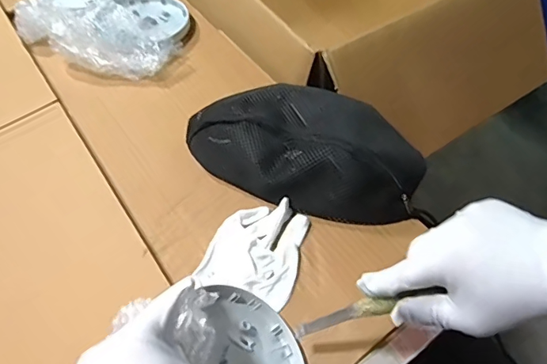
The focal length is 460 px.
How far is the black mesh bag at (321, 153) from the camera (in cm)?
53.3
